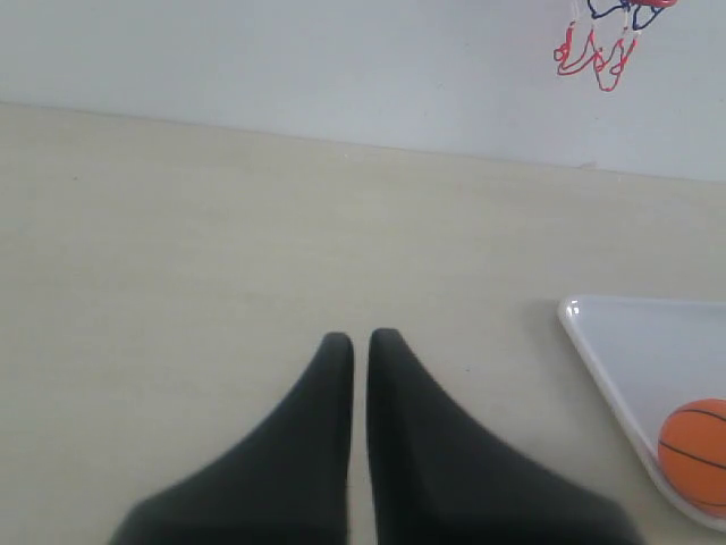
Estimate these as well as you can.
How far into the scene is the orange ball near 694,453, counting from the camera? I need it in millimetres. Reply in plain English.
Close to 304 mm.
Compute the norm of the vector from the orange ball near 694,453 to the spot at 140,73. I need it in millimetres. Reply in plain English.
approx 627 mm
Now find how far the spot at 81,212 is from the spot at 141,476. I need it in millimetres. Reply in plain English.
approx 269 mm
I'd like the distance from the camera to the spot at 81,212. I need it in millimetres. Reply in plain English.
It's about 480 mm away.
Compare the spot at 290,201 with the spot at 365,148: which one is closer to the camera? Reply in plain English.
It's the spot at 290,201.
Range to the spot at 480,261? I need it in millimetres. Reply in plain English.
Somewhere near 502 mm.
The spot at 151,34: how much farther than the spot at 141,476? I need it in millimetres. Reply in plain English.
Something like 320 mm.
